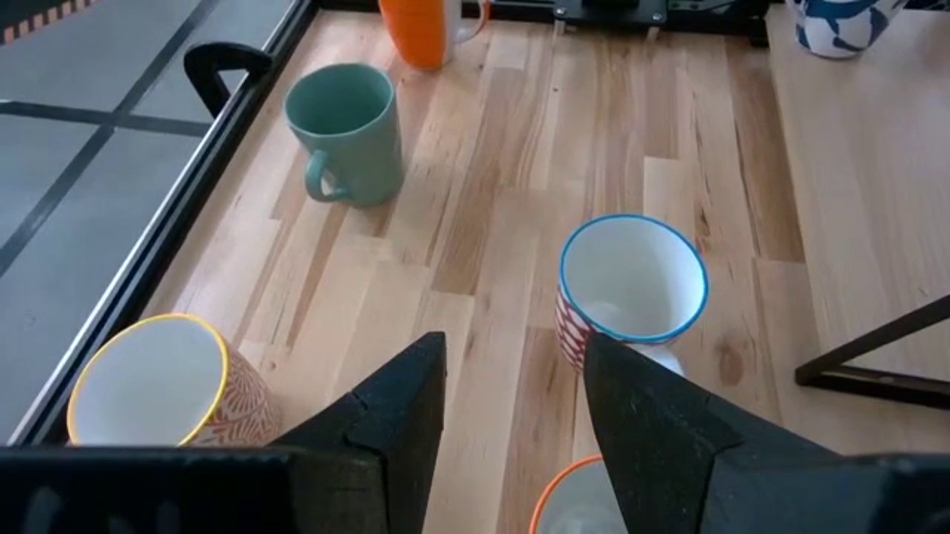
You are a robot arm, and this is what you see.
Working right-to-left across the frame, which of the red-patterned mug at pixel (634, 281) and the orange-patterned mug at pixel (169, 390) gets handled last, the red-patterned mug at pixel (634, 281) or the orange-patterned mug at pixel (169, 390)? Answer: the orange-patterned mug
If this photo were mirrored left-to-right, would the orange-patterned mug at pixel (169, 390) then appear to the left of the red-patterned mug at pixel (634, 281)? Answer: no
Picture a shutter sliding down over the image from the top. Which gets covered first: the red-patterned mug at pixel (634, 281) or the orange-patterned mug at pixel (169, 390)? Answer: the red-patterned mug
If a torch held at the camera lights two identical objects, which ends up lit more weakly, the orange-patterned mug at pixel (169, 390) or the green mug at pixel (342, 113)? Answer: the green mug
